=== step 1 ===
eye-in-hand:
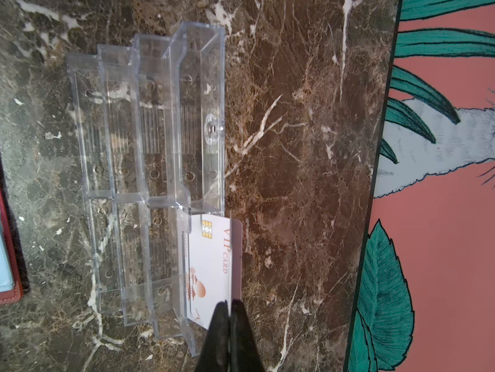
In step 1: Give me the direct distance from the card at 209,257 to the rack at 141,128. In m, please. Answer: 0.133 m
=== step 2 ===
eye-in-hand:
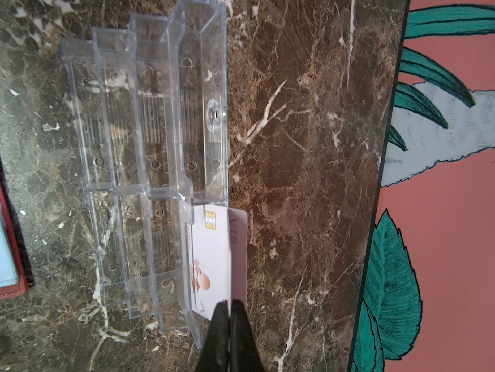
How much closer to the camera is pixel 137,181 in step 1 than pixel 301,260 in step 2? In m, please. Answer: 0.103 m
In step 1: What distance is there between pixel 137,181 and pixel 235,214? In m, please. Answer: 0.114 m
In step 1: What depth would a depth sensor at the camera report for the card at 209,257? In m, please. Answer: 0.142 m
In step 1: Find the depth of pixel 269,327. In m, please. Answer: 0.297 m
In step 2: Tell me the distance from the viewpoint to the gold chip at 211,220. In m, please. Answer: 0.135 m
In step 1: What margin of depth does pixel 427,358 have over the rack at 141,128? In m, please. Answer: 0.125 m
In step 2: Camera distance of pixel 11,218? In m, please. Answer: 0.156 m
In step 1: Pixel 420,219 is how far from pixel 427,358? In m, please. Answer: 0.183 m
